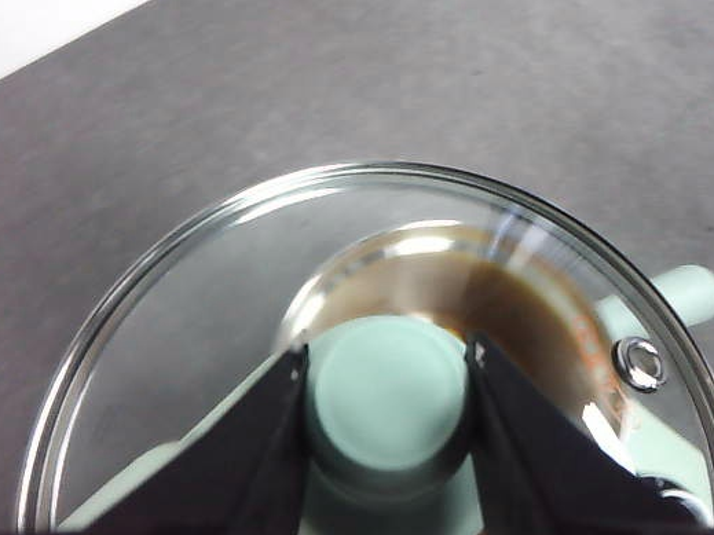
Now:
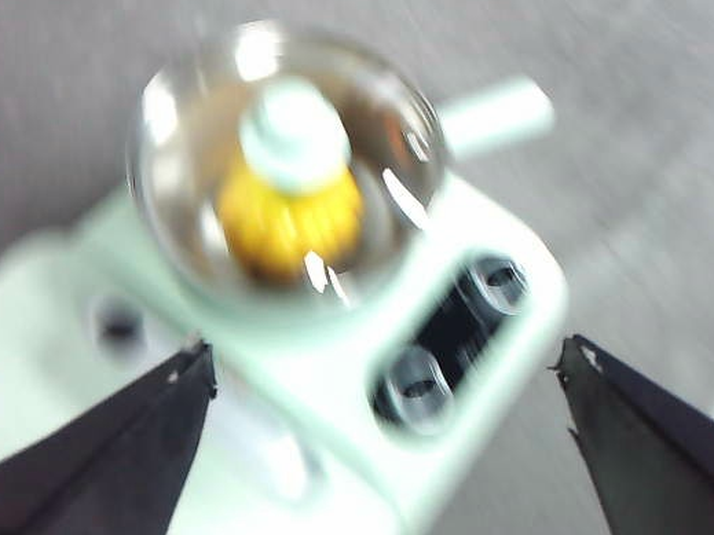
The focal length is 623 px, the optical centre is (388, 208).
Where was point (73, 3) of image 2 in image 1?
[208, 153]
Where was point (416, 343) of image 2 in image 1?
out of view
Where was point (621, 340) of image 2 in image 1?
out of view
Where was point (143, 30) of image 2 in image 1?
hidden
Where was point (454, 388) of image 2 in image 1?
out of view
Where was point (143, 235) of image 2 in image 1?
hidden
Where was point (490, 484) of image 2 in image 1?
out of view
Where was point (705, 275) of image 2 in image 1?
out of view
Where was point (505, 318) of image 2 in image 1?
out of view
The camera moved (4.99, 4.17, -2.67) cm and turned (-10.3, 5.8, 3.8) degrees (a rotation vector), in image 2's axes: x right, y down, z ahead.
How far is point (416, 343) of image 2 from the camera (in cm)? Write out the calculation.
Match in image 1: out of view, so can't triangulate
Estimated depth ≈ 36.7 cm
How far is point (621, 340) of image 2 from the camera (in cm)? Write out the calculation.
Match in image 1: out of view, so can't triangulate
Estimated depth ≈ 44.4 cm
